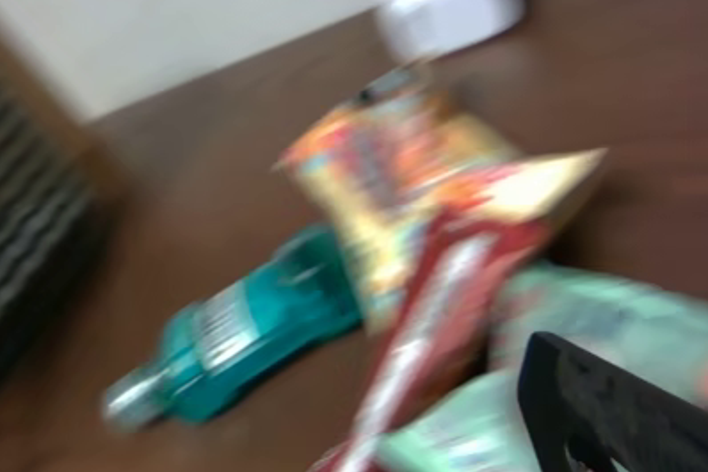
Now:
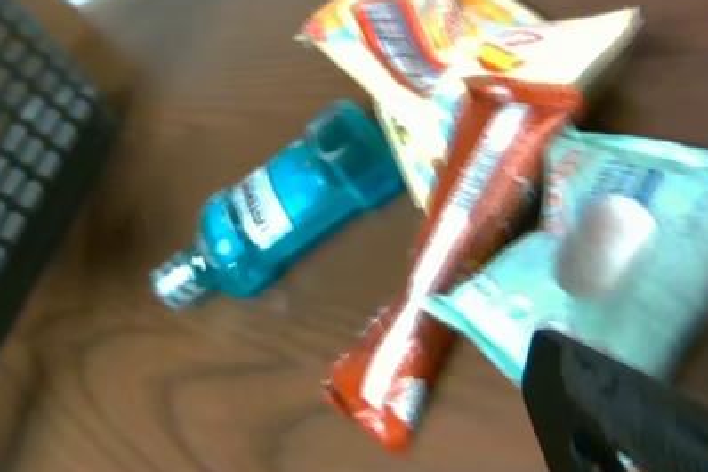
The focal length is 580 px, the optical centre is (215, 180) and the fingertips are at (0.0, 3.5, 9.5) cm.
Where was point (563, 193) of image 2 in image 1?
[520, 331]
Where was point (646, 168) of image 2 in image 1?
[607, 310]
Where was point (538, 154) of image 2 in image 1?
[496, 289]
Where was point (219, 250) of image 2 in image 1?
[173, 369]
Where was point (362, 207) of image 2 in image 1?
[323, 337]
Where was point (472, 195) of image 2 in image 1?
[428, 328]
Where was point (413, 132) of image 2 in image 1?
[373, 263]
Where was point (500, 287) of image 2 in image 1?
[452, 432]
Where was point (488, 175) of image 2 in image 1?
[444, 308]
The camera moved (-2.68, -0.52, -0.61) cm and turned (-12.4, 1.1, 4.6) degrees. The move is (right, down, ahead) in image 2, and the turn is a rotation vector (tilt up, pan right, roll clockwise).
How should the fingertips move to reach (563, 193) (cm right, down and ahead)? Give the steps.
Match in image 1: (520, 331)
Lens distortion: small
Without the rotation = (520, 331) rotated by (12.4, -1.1, -4.6) degrees = (504, 178)
Shift in x = 504 - 563 = -59 px
Pixels from centre = 504 - 215 = 289 px
Depth = (focal length × move right - pixels from centre × move ahead) / shift = (580 × (-2.68) - 289 × (-0.61)) / (-59) = (-1554.4 - (-176.29)) / (-59) = -1378.11 / (-59) = 23.4 cm
Right of the camera ≈ 14.2 cm
Down from the camera ≈ 0.5 cm
From the fingertips = (right, down, depth) - fingertips = (14.2, 0.5, 23.4) - (0.0, 3.5, 9.5) = (14.2, -3.0, 13.9) cm
Would the fingertips close on that exact spot? no
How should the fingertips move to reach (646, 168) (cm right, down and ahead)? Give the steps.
Match in image 1: (607, 310)
Lens distortion: small
Without the rotation = (607, 310) rotated by (12.4, -1.1, -4.6) degrees = (588, 151)
Shift in x = 588 - 646 = -58 px
Pixels from centre = 588 - 215 = 373 px
Depth = (focal length × move right - pixels from centre × move ahead) / shift = (580 × (-2.68) - 373 × (-0.61)) / (-58) = (-1554.4 - (-227.53)) / (-58) = -1326.87 / (-58) = 22.9 cm
Right of the camera ≈ 17.3 cm
Down from the camera ≈ -0.5 cm
From the fingertips = (right, down, depth) - fingertips = (17.3, -0.5, 22.9) - (0.0, 3.5, 9.5) = (17.3, -4.0, 13.4) cm
Would the fingertips close on that exact spot? no
